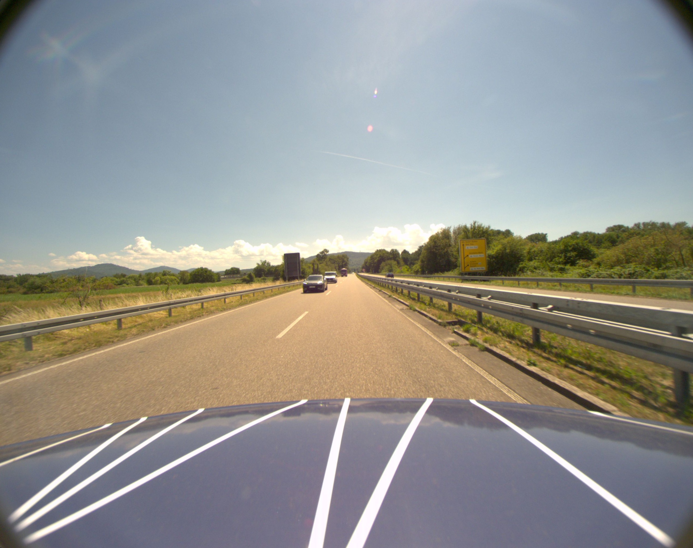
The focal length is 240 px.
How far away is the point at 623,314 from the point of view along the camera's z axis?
840 centimetres

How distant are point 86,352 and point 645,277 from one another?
25390mm

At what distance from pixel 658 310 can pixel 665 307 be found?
3.18 ft

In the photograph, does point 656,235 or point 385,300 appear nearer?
point 385,300

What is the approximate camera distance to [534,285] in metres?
20.3

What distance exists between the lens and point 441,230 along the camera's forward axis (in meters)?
53.0

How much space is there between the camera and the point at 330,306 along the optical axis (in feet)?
40.6

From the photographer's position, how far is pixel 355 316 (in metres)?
9.30

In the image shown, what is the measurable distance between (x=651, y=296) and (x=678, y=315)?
5.64m

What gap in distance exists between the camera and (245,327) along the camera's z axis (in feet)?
26.6

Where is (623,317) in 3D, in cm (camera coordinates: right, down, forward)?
(905, 132, 798)

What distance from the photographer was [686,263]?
16.6m

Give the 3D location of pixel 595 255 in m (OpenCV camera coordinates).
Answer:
(28.43, -2.47, 27.91)

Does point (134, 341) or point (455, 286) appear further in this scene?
point (455, 286)

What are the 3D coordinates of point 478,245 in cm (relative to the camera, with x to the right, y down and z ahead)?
(1638, -390, 3041)

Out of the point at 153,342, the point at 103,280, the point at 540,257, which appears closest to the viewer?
the point at 153,342

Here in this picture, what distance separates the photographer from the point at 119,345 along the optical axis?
6.29 metres

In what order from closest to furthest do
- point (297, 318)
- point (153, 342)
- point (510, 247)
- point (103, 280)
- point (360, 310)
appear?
point (153, 342) → point (297, 318) → point (360, 310) → point (103, 280) → point (510, 247)

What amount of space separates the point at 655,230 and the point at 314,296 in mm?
27143

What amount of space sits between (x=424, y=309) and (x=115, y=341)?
10369 mm

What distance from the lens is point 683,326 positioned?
650cm

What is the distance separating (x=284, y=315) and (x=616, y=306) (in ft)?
45.0
